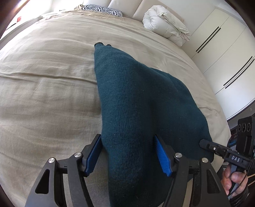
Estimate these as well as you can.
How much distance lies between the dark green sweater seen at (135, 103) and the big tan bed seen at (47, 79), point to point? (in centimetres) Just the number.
14.0
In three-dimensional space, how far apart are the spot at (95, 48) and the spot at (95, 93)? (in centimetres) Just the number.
12.9
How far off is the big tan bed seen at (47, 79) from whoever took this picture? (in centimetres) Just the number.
10.9
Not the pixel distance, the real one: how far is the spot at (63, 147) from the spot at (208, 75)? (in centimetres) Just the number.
217.0
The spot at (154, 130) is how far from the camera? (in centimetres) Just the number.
11.7
